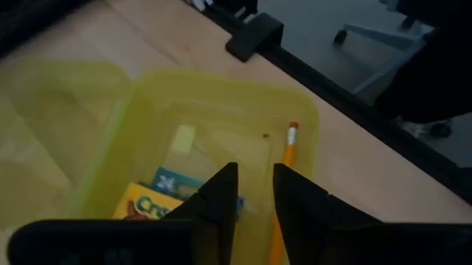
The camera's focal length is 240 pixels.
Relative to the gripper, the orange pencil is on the right.
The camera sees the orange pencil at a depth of 7 inches.
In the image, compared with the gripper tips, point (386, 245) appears lower.
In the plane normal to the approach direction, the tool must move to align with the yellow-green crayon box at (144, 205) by 3 inches left and 2 inches down.
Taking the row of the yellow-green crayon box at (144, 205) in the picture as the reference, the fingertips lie above it.
